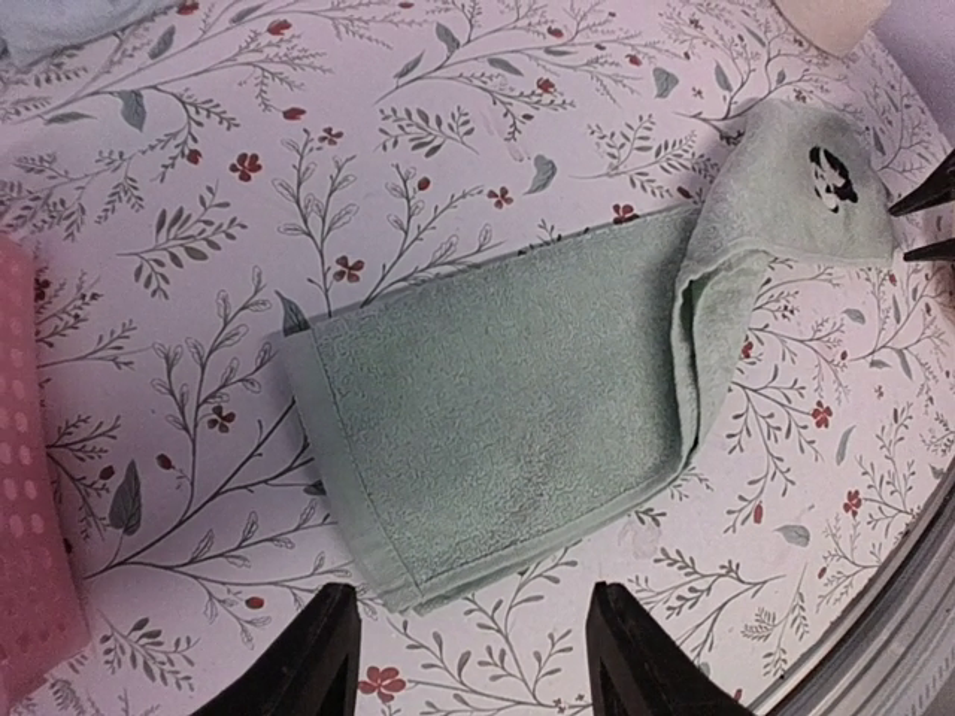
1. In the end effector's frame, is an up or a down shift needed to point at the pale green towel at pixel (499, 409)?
down
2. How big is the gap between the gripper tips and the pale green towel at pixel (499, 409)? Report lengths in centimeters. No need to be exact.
13 centimeters
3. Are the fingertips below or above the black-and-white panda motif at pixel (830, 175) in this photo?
below
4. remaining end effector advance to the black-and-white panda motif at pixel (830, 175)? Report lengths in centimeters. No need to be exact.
26 centimeters
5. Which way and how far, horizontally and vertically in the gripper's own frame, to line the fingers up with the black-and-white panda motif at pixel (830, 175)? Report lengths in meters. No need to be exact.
0.26 meters right and 0.08 meters up
